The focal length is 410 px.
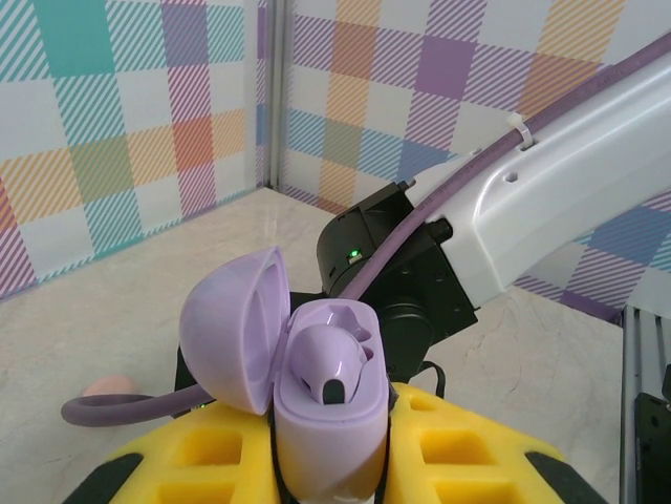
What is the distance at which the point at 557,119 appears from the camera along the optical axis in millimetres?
185

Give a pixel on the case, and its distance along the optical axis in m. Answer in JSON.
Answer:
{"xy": [326, 421], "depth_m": 0.063}

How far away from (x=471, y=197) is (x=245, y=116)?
74.1cm

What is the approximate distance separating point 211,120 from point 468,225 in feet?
2.263

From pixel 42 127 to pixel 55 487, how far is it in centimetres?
42.7

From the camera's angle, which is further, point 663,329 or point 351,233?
point 663,329

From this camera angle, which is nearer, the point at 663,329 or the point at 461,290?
the point at 461,290

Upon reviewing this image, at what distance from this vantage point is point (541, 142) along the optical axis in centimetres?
17.9

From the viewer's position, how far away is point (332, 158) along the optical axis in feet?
2.874

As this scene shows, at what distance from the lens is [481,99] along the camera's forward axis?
2.204ft

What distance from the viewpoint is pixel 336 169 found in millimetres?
883

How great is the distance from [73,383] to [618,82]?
1.719ft

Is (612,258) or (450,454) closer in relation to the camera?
(450,454)

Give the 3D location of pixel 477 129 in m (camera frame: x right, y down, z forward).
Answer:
(0.251, -0.209, 0.695)

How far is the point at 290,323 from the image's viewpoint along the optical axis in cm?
8.5

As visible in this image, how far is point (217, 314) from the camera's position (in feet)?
0.220

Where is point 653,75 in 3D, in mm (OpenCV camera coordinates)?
(136, -74, 171)

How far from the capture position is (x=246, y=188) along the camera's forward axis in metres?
0.919
